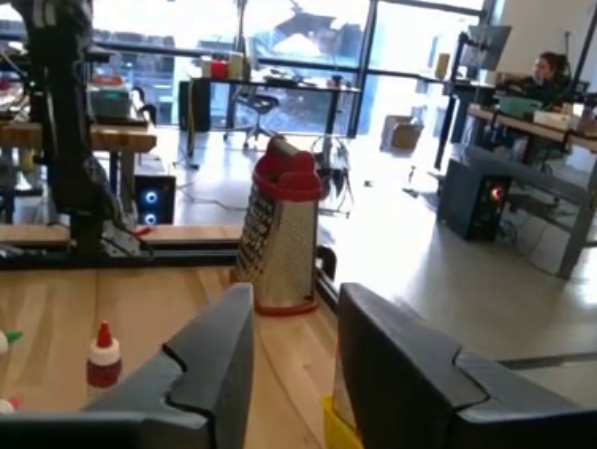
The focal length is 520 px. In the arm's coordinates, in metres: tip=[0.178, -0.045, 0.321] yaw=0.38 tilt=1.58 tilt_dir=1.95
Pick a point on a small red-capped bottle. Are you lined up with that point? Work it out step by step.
Small red-capped bottle: at (105, 356)
Going straight down, the gripper lands: below the picture
Gap right in the picture ≈ -0.138 m
Gap up in the picture ≈ 0.319 m
Picture right, in the arm's axes = (cos(yaw), sin(yaw)) = (cos(0.38), sin(0.38)) = (0.929, 0.371)
Picture up, in the arm's axes = (-sin(yaw), cos(yaw)) = (-0.371, 0.929)
Move = gap right × picture right + gap up × picture up = -0.138 × (0.929, 0.371) + 0.319 × (-0.371, 0.929) = (-0.247, 0.245) m
New position = tip + move = (0.178, -0.045) + (-0.247, 0.245) = (-0.069, 0.200) m
Distance to move = √((-0.247)² + 0.245²) = 0.348 m
Lined up (within 0.02 m)? 0.348 ≥ 0.02, so no
